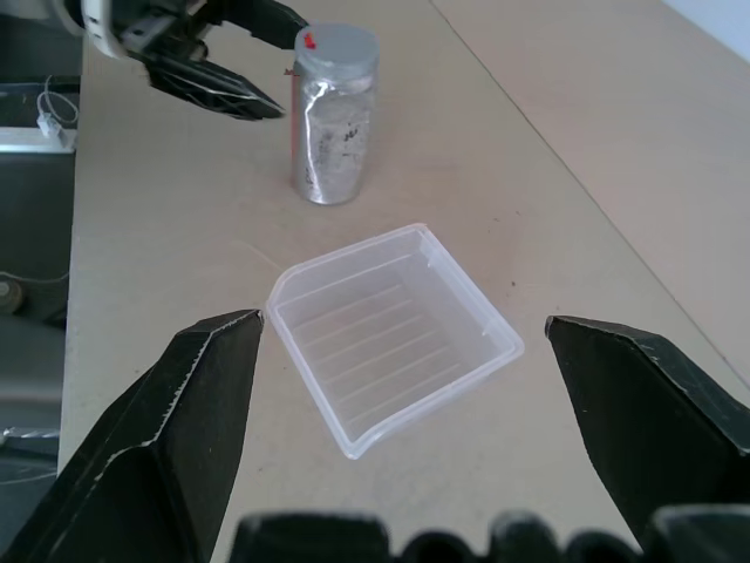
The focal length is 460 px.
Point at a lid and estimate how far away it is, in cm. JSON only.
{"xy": [336, 52], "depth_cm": 26.8}
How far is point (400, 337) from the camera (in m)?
0.289
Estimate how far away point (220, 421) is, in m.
0.077
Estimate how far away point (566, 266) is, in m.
0.346
